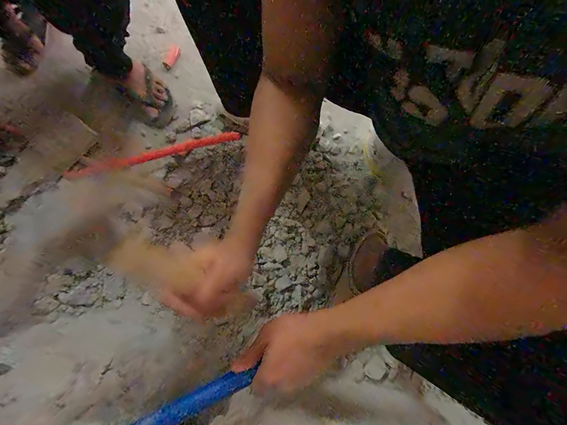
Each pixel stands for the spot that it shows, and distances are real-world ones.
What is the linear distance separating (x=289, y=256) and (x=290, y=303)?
108 millimetres

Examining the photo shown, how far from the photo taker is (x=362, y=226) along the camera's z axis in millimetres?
661

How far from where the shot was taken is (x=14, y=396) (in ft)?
1.116

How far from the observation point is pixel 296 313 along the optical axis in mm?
625

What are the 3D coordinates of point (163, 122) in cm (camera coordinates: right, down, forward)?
(-32.7, -24.7, 73.1)

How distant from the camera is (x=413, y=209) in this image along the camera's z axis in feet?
2.312

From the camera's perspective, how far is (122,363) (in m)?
0.481

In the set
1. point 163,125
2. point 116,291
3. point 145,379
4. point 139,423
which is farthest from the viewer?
point 163,125

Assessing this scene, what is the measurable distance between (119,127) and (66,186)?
19.9 cm

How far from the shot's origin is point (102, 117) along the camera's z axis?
66.7cm

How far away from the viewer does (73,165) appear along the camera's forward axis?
642mm

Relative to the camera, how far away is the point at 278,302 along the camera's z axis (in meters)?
0.617

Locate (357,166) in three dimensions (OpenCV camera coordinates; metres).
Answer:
(0.197, -0.123, 0.708)

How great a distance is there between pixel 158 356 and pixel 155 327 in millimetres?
62

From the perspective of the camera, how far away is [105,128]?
681 mm

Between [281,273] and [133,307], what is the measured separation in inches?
13.08

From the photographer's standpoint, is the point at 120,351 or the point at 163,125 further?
the point at 163,125

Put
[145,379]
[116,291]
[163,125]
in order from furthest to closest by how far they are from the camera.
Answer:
1. [163,125]
2. [116,291]
3. [145,379]

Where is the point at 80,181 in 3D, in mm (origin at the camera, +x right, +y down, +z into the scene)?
(-502, -76, 662)

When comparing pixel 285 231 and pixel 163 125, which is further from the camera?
pixel 163 125

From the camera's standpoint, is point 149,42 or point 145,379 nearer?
point 145,379

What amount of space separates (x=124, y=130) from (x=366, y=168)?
656 mm

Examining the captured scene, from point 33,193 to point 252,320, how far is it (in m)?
0.574
